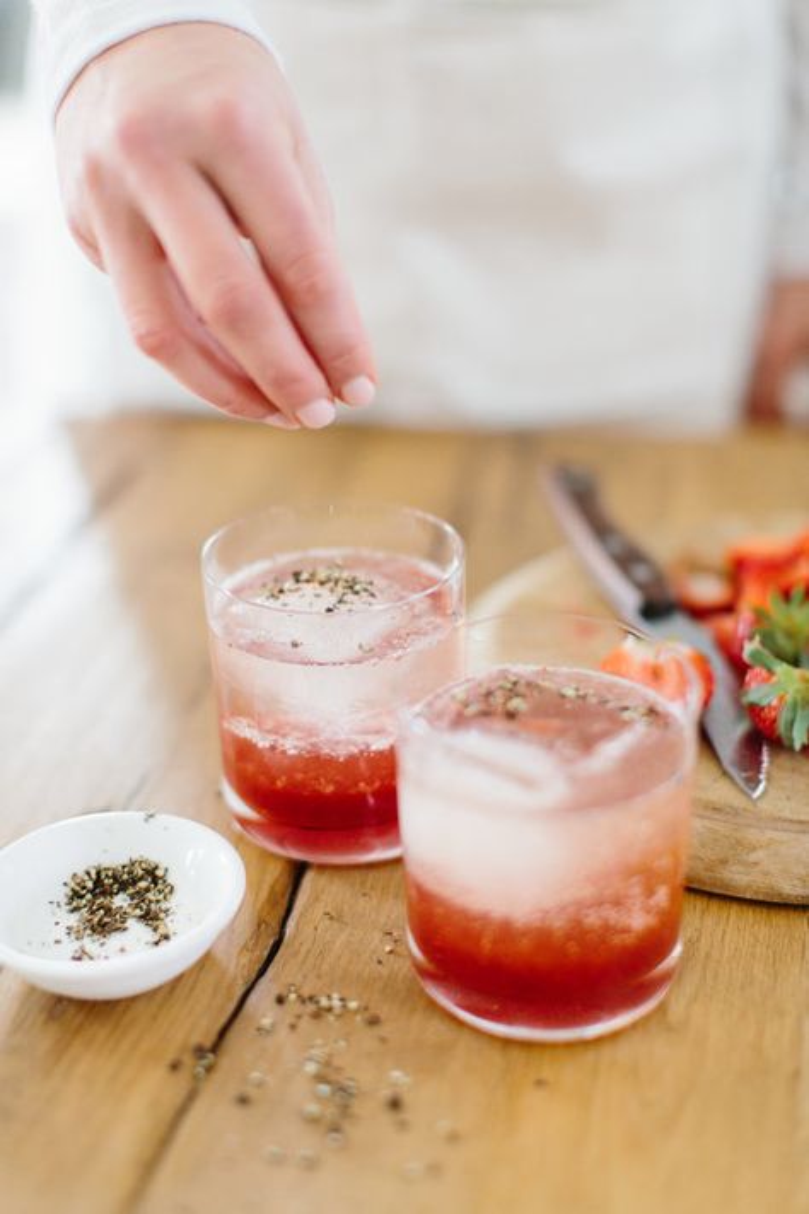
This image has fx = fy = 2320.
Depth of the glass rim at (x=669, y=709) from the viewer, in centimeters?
Estimated at 66cm.
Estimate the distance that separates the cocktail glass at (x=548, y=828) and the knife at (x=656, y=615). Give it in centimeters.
approx 22cm
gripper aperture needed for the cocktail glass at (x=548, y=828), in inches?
Just about 3in.
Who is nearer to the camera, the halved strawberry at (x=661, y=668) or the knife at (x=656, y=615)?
The halved strawberry is nearer the lens.
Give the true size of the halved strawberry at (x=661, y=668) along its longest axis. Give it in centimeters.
3cm or so.
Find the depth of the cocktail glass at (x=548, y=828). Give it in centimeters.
The cocktail glass at (x=548, y=828) sits about 63cm away.
